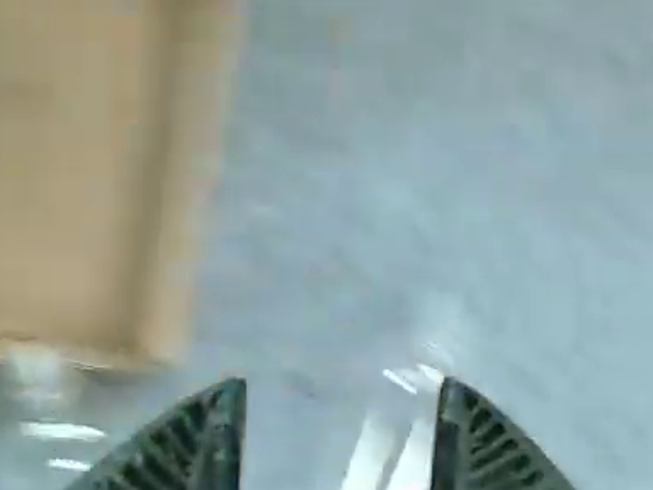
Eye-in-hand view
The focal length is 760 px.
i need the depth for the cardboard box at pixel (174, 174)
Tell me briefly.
I'd estimate 28.1 cm.

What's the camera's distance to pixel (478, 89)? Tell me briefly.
It's about 29.5 cm away.

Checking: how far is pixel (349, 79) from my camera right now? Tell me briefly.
It's roughly 29.2 cm from the lens.

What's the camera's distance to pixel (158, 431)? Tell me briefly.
It's about 10.6 cm away.

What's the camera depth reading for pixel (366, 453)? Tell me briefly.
28.0 cm or so.

